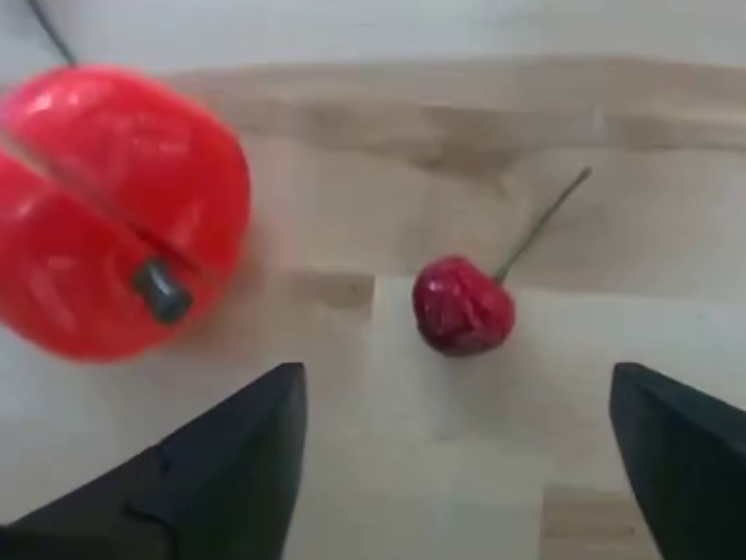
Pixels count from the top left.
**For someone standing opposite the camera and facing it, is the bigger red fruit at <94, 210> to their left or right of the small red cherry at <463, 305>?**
right

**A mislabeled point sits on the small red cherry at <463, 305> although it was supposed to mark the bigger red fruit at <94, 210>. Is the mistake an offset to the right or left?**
right

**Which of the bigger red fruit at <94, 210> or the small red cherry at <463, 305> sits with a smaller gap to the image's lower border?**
the small red cherry

